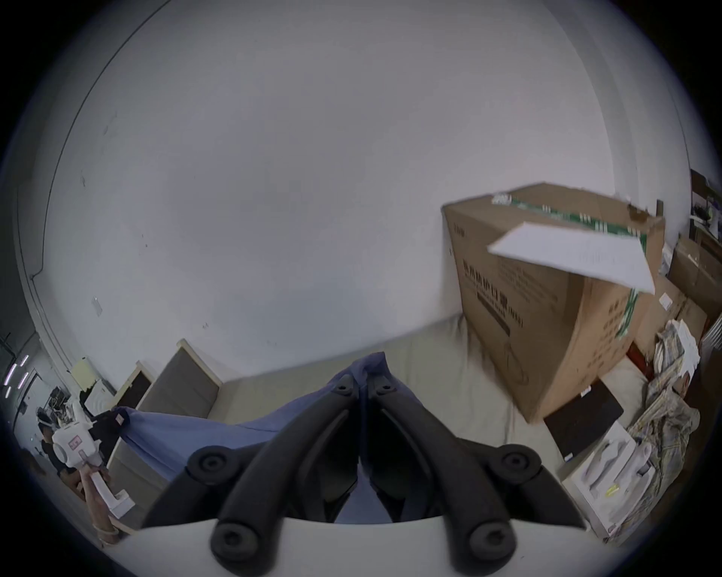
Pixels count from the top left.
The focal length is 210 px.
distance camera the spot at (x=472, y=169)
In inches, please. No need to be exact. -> About 25 in.
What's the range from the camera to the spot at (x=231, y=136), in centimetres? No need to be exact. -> I'd estimate 56 cm.
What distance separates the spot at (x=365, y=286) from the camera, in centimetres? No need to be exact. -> Around 86 cm.
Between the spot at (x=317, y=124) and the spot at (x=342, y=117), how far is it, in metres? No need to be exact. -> Looks like 0.09 m.
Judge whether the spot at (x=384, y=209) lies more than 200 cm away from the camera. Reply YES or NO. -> NO
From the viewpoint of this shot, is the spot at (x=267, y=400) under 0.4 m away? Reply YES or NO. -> NO
